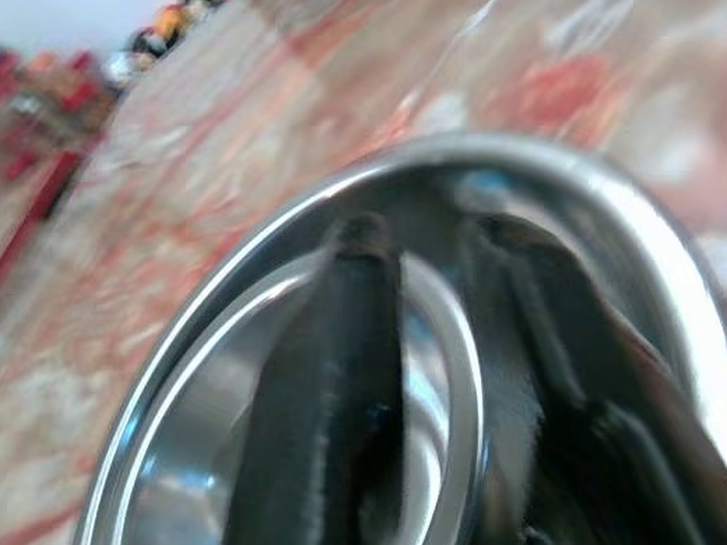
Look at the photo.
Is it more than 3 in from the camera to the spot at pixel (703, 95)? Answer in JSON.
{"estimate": true}

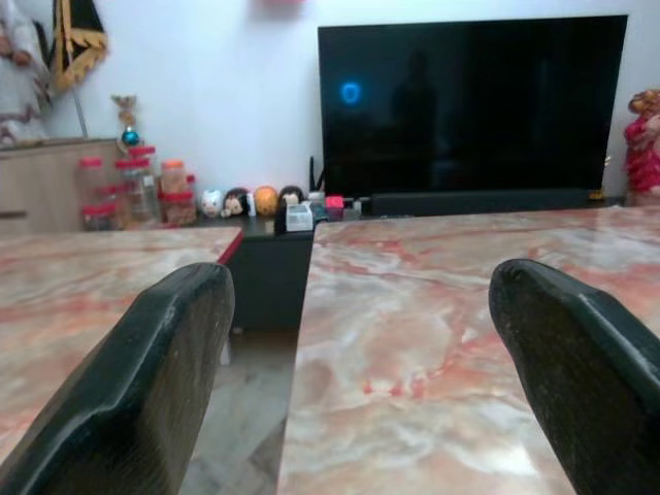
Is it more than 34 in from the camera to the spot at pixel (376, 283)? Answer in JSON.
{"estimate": false}

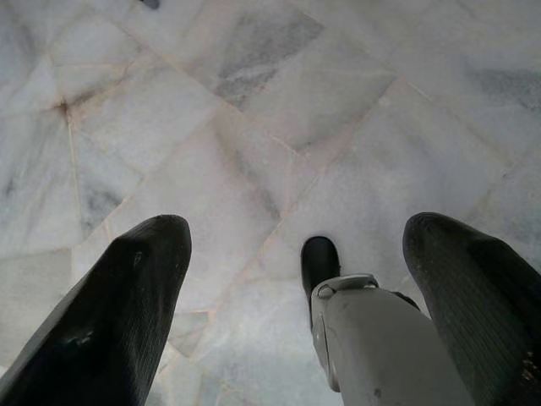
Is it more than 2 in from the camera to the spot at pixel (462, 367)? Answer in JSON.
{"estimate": true}

